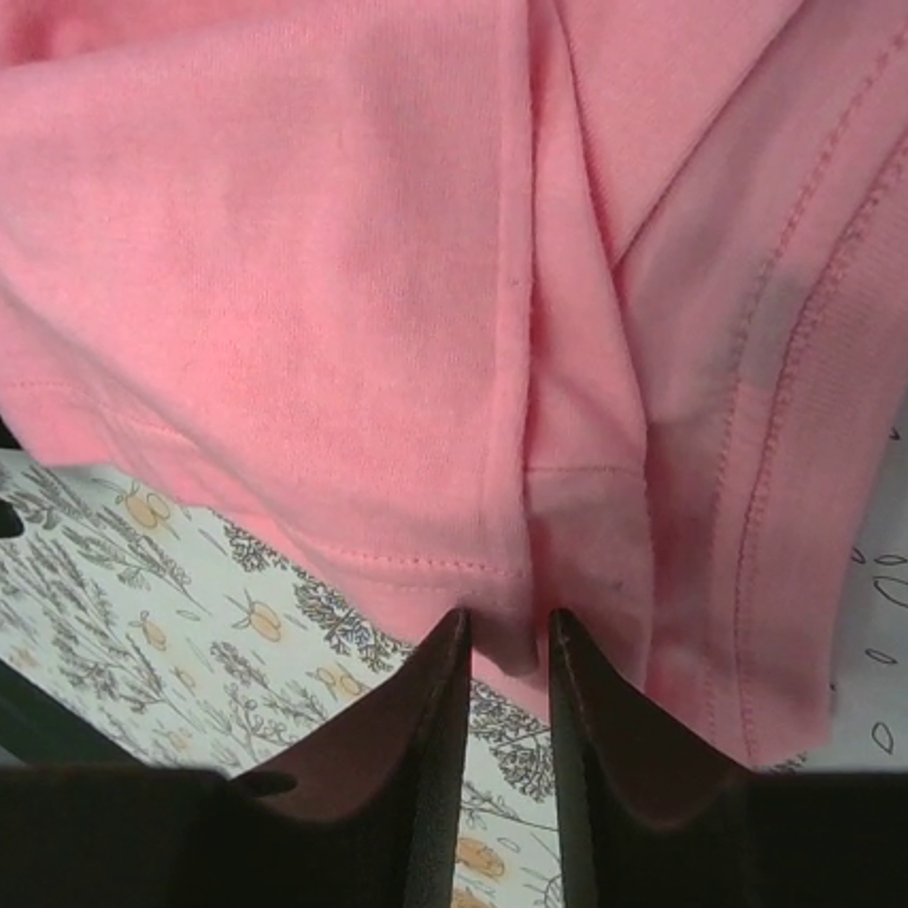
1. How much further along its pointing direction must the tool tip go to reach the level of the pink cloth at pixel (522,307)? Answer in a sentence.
Moving straight along its axis, the tool tip reaches the level of the pink cloth after 1.6 cm.
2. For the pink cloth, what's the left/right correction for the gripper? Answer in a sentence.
The lateral offset of the pink cloth from the gripper fingertips is 0.2 cm to the right.
